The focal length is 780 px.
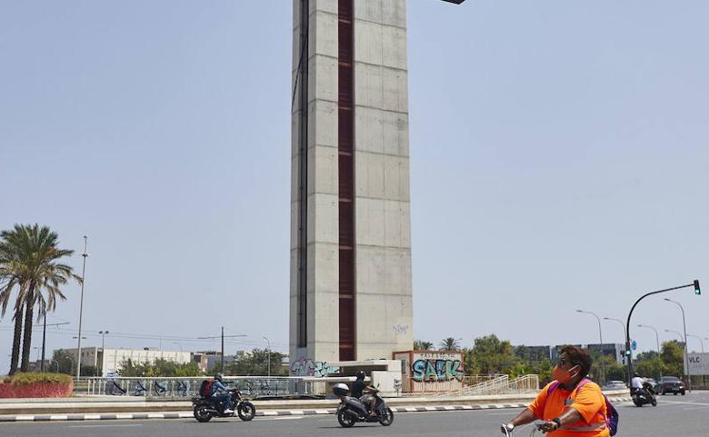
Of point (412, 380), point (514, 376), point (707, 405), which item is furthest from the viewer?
point (514, 376)

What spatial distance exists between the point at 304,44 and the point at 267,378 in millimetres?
28328

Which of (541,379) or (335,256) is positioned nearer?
(335,256)

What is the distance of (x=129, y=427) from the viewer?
872 inches

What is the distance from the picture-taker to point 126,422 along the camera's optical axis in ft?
81.8

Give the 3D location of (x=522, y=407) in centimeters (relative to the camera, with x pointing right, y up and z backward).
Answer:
(729, -821, -3344)

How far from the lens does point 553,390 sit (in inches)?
241

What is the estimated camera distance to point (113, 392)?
143 feet

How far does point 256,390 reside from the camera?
3800 cm

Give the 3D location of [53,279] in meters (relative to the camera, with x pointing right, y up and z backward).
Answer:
(-20.25, -4.09, -52.73)

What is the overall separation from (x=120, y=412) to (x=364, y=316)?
25.5 m

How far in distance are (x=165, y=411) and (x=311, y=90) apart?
29831mm

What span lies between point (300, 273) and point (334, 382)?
1085 cm

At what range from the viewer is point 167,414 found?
90.7ft

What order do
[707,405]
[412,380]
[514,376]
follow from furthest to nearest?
[514,376] → [412,380] → [707,405]

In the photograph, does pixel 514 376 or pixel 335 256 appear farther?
pixel 514 376

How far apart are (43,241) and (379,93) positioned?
25332mm

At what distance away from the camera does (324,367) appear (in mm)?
50829

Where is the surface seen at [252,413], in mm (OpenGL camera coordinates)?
(-3373, -6459, -25707)

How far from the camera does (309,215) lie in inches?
2127

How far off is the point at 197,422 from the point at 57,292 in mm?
31832

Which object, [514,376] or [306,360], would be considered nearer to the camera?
[306,360]

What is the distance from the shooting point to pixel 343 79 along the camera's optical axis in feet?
185
